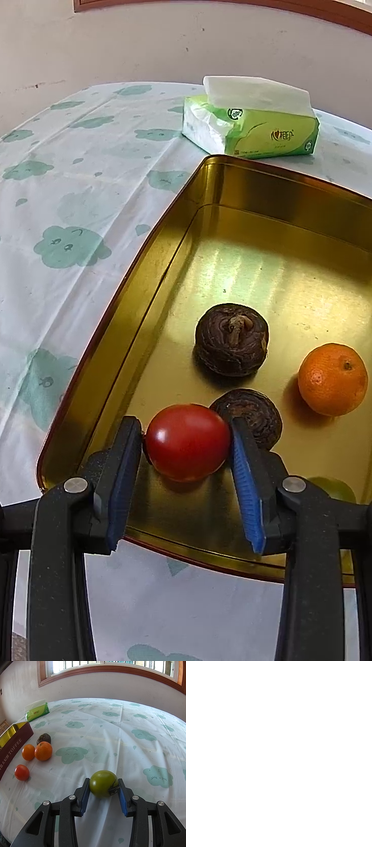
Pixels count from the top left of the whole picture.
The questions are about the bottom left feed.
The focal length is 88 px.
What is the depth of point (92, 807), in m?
0.105
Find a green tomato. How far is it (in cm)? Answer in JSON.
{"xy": [102, 782], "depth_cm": 9.8}
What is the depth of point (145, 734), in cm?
21.2
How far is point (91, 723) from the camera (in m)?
0.246
